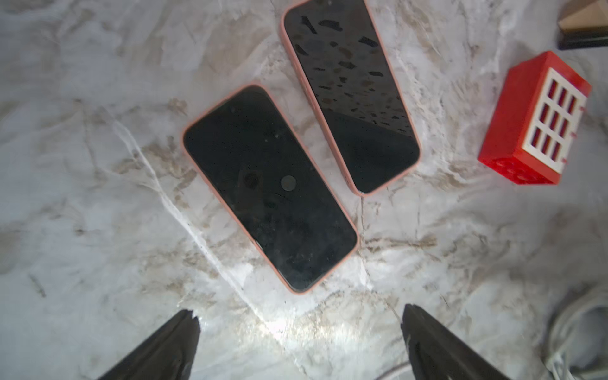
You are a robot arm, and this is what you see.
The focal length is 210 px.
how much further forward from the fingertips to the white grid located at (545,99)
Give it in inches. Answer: 5.7in from the fingertips.
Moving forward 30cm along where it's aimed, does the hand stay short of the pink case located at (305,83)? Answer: No
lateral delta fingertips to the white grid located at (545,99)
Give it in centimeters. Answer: 22.0cm to the right.
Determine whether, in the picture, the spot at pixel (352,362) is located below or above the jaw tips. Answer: The spot at pixel (352,362) appears below the jaw tips in the picture.
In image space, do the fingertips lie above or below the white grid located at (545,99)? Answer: In the shot, the fingertips are below the white grid located at (545,99).
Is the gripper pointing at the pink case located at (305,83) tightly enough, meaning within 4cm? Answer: No
